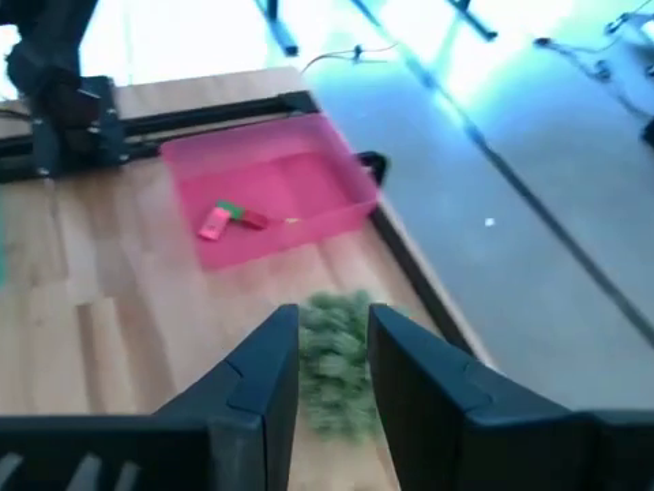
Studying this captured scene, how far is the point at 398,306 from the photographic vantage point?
0.584 meters

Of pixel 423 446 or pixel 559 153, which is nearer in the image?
pixel 423 446

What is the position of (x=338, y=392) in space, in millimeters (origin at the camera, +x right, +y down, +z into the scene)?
(9, 127, 383)

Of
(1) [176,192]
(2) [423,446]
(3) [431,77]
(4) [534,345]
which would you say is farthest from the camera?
(3) [431,77]

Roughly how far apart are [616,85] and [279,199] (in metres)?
3.189

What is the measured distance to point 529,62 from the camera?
2990 mm

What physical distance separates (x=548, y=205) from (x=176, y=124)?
195.5 centimetres

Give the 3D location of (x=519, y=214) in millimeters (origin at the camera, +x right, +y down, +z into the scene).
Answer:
(881, -141, 2087)

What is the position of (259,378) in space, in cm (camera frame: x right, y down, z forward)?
(-1.0, 2.0, 6.7)

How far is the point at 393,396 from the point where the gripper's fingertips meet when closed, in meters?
0.026

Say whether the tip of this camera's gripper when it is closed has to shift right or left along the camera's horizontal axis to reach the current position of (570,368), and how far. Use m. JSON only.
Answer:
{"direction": "right", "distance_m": 0.874}

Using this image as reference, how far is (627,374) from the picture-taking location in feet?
5.504

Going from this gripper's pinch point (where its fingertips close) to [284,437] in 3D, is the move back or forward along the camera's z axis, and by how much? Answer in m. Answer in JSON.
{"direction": "back", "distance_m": 0.036}

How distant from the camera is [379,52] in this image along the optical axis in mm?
2747

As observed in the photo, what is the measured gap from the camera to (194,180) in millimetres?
649

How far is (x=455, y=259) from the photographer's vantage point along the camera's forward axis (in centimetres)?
185.2

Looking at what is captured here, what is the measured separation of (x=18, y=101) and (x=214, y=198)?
372 millimetres

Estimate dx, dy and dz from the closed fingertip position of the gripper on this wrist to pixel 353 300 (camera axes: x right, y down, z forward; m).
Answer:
(0.021, 0.034, 0.314)

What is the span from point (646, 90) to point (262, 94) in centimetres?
319.7

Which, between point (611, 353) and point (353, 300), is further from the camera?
point (611, 353)

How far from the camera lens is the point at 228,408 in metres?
0.058

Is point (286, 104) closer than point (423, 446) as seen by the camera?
No

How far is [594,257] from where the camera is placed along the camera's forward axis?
6.597 feet

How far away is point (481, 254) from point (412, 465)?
192.5cm

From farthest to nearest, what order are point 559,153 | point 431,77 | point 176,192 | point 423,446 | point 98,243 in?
point 431,77, point 559,153, point 176,192, point 98,243, point 423,446

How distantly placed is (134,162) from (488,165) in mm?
1967

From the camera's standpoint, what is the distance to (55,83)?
0.517 metres
